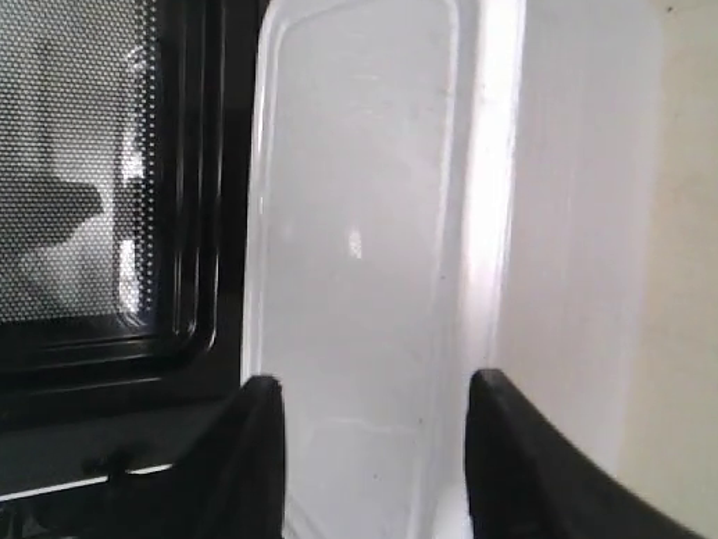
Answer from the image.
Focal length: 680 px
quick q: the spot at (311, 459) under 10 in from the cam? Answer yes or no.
yes

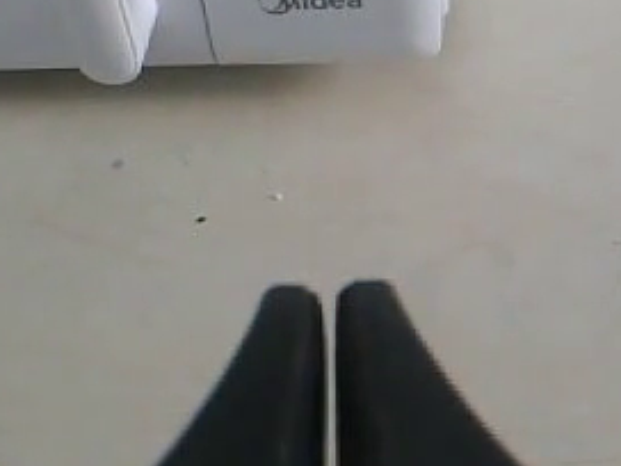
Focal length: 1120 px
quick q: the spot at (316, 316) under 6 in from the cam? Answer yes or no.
yes

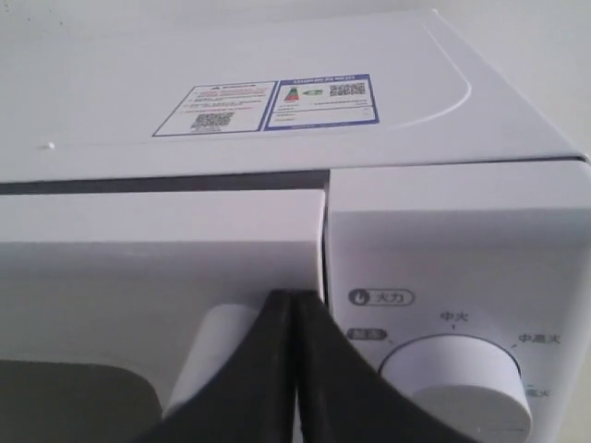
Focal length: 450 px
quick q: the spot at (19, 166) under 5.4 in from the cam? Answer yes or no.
no

